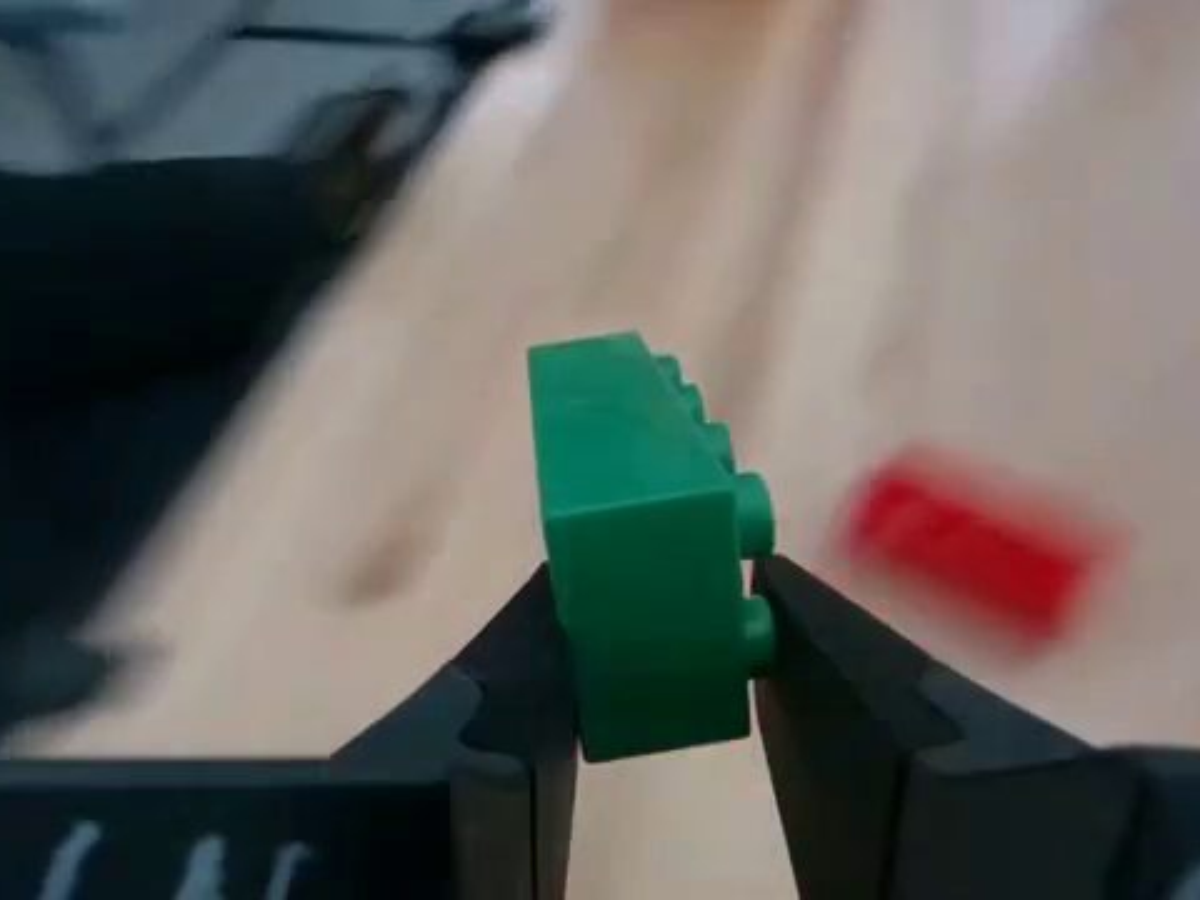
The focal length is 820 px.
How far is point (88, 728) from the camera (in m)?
0.251
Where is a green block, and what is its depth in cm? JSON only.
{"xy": [633, 541], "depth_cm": 8.2}
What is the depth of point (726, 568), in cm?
8.3
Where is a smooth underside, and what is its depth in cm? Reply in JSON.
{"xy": [651, 601], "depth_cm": 8.4}
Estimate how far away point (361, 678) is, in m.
0.248
